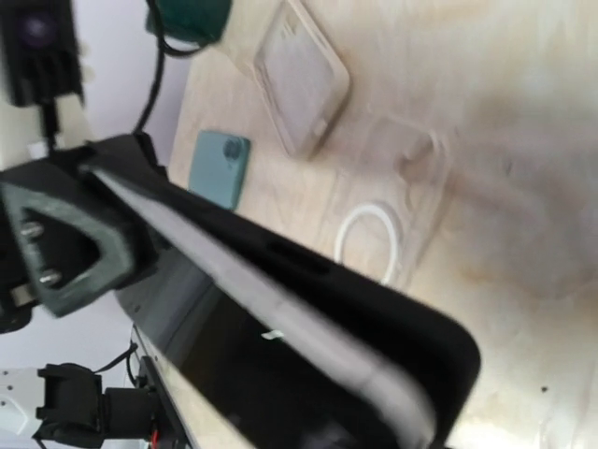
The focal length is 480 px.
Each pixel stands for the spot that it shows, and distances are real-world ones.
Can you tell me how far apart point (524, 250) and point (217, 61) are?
0.463 m

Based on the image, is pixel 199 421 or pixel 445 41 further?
pixel 199 421

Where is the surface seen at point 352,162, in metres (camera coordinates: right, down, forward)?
(0.035, -0.038, 0.286)

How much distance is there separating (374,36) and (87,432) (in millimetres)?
478

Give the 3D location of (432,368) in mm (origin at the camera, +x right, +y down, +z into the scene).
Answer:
(30, 31, 100)

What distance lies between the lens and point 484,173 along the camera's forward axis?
0.199 m

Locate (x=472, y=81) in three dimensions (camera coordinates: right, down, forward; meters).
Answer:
(0.083, -0.067, 0.210)

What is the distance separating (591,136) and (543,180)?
0.083 ft

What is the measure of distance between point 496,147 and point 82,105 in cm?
19.7

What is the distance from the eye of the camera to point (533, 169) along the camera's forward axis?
0.177 m

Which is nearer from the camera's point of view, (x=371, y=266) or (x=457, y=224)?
(x=457, y=224)

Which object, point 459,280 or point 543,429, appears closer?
point 543,429

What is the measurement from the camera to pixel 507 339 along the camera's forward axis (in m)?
0.178

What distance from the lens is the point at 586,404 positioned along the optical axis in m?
0.145

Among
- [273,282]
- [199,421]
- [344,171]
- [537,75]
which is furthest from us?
[199,421]

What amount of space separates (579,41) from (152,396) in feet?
1.807

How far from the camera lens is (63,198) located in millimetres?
158

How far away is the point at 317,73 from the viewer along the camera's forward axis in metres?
0.329

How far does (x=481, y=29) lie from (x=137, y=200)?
0.570ft

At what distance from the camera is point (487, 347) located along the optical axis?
18.6 centimetres

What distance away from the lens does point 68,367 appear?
0.498 m

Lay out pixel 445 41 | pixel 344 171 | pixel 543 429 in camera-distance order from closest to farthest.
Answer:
pixel 543 429 < pixel 445 41 < pixel 344 171

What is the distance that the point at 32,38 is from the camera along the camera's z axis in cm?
17.3
